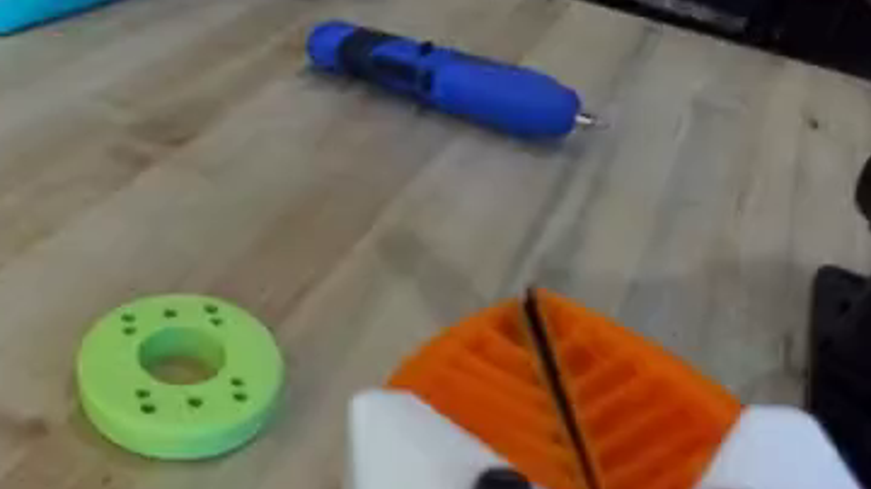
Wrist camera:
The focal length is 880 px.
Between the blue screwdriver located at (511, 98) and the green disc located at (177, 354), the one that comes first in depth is the green disc.
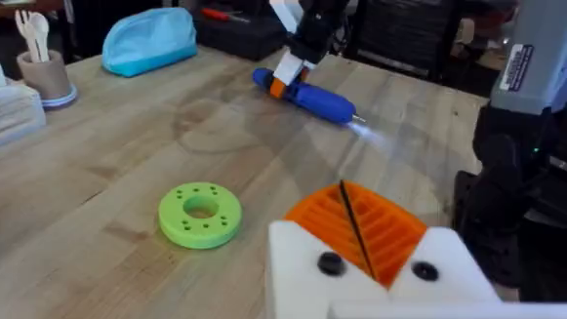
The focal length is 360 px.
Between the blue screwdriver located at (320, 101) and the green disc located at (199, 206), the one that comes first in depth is the green disc.
